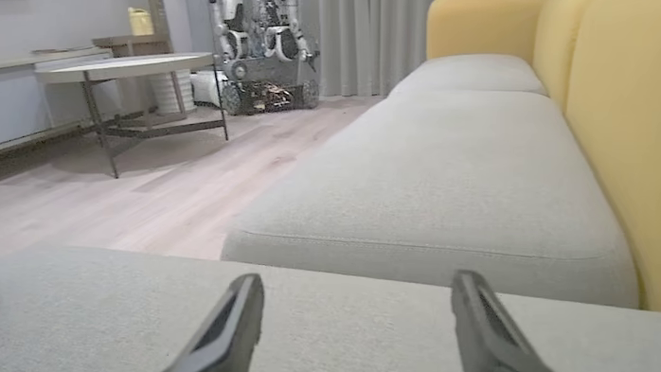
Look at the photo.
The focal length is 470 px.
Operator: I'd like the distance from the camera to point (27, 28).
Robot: 2.73m
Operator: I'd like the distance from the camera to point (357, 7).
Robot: 3.67m
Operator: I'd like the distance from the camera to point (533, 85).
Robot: 1.68m
